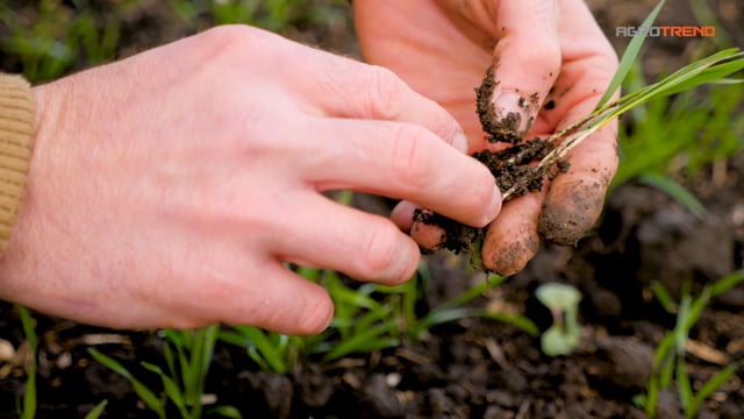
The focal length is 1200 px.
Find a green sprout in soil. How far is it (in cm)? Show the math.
Location: (562, 318)
Edges: (559, 284), (562, 354)
Size in the image = sqrt((562 - 559)^2 + (354 - 284)^2) = 70 px
True size: about 3.1 cm
Distance = focal length * true size / size in the image = 1200 * 3.1 / 70 = 53.1 cm
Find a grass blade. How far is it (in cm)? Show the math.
Location: (675, 193)
Edges: (645, 174), (707, 213)
Size in the image = sqrt((707 - 645)^2 + (213 - 174)^2) = 73 px
True size: about 3.6 cm
Distance = focal length * true size / size in the image = 1200 * 3.6 / 73 = 59.2 cm
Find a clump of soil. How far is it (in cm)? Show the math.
Location: (500, 165)
Edges: (458, 251), (533, 96)
Size in the image = sqrt((533 - 458)^2 + (251 - 96)^2) = 172 px
True size: about 6.5 cm
Distance = focal length * true size / size in the image = 1200 * 6.5 / 172 = 45.3 cm
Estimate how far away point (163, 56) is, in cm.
41.6
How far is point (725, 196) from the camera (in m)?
0.623
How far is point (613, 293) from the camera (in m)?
0.564
